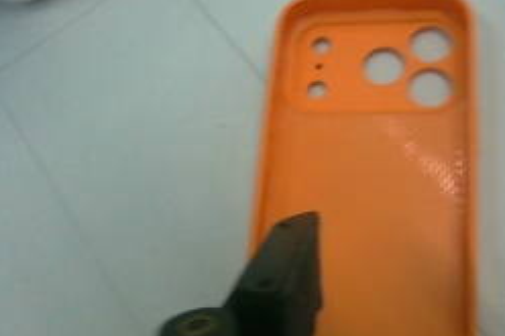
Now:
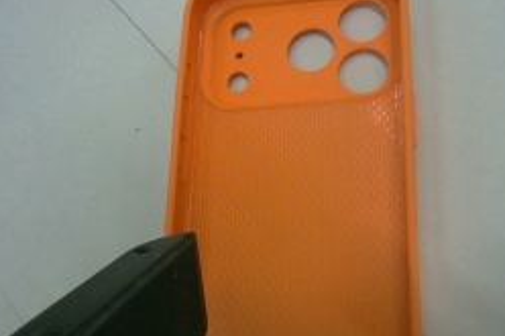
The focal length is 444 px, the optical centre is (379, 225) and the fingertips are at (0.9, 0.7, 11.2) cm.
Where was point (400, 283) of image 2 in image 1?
[460, 276]
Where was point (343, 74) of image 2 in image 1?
[411, 89]
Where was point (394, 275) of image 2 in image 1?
[454, 269]
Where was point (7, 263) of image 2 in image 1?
[101, 236]
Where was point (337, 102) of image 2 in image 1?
[405, 114]
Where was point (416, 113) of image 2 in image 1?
[477, 127]
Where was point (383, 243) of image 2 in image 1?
[445, 238]
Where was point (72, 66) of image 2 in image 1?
[165, 65]
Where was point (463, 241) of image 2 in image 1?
out of view
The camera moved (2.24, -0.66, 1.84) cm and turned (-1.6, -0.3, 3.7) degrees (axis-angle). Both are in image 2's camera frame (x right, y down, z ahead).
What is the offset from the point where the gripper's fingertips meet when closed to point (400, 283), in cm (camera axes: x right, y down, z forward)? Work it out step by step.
Same point in image 1: (460, 276)
Lens distortion: small
Corrected for the turn = (460, 276) rotated by (1.6, 0.3, -3.7) degrees = (465, 258)
Parallax in x = 465 − 400 = 65 px
Pixels from centre = 465 − 379 = 86 px
Depth = (focal length × move right − pixels from centre × move ahead) / parallax = (444 × 2.24 − 86 × 1.84) / 65 = (994.56 − 158.24) / 65 = 836.32 / 65 = 12.9 cm
Right of the camera = (x − centre x) × depth / focal length = (400 − 379) × 12.9 / 444 = 0.6 cm
Down from the camera = (y − centre y) × depth / focal length = (283 − 225) × 12.9 / 444 = 1.7 cm
Offset = (right, down, depth) − fingertips = (0.6, 1.7, 12.9) − (0.9, 0.7, 11.2) = (-0.3, 1.0, 1.7) cm
Would closing now pinch that exact spot? maybe
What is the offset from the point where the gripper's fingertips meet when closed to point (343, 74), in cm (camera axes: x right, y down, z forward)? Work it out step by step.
Same point in image 1: (411, 89)
Lens distortion: small
Corrected for the turn = (411, 89) rotated by (1.6, 0.3, -3.7) degrees = (404, 73)
Parallax in x = 404 − 343 = 61 px
Pixels from centre = 404 − 379 = 25 px
Depth = (focal length × move right − pixels from centre × move ahead) / parallax = (444 × 2.24 − 25 × 1.84) / 61 = (994.56 − 46) / 61 = 948.56 / 61 = 15.6 cm
Right of the camera = (x − centre x) × depth / focal length = (343 − 379) × 15.6 / 444 = -1.3 cm
Down from the camera = (y − centre y) × depth / focal length = (74 − 225) × 15.6 / 444 = -5.3 cm
Offset = (right, down, depth) − fingertips = (-1.3, -5.3, 15.6) − (0.9, 0.7, 11.2) = (-2.2, -6.0, 4.4) cm
Would closing now pinch that exact spot? no
